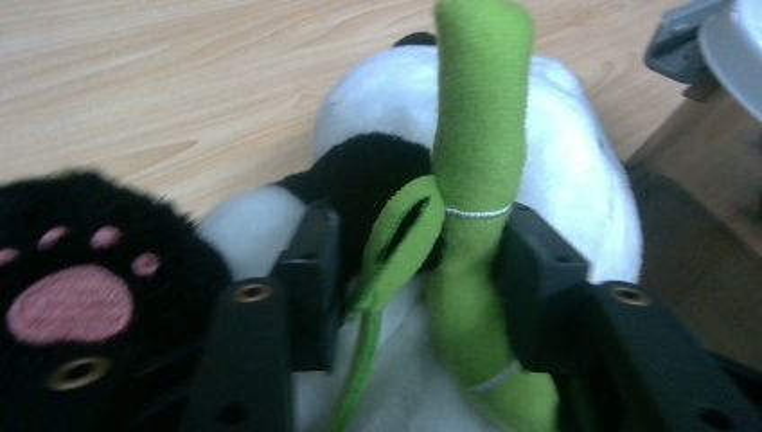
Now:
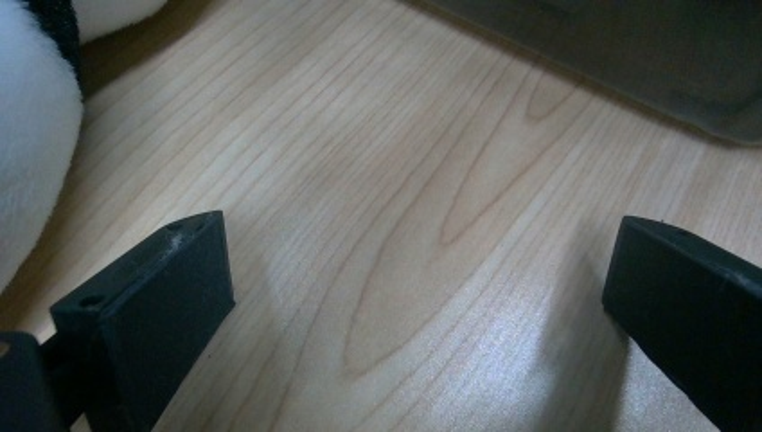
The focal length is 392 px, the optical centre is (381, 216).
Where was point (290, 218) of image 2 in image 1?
out of view
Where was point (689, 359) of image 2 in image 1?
on the gripper
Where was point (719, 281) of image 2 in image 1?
on the gripper
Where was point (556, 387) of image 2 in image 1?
out of view
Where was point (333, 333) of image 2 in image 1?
out of view
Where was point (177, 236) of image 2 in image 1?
on the gripper
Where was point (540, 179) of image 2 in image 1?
out of view
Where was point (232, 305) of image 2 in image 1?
out of view
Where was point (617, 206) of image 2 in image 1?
out of view
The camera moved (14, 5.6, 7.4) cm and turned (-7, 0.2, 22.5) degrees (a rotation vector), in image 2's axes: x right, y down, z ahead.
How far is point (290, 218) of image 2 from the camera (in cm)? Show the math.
In image 1: out of view, so can't triangulate
Depth ≈ 10.5 cm
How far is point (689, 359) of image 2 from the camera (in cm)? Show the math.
In image 1: it moves with the camera, so can't triangulate
Depth ≈ 6.7 cm
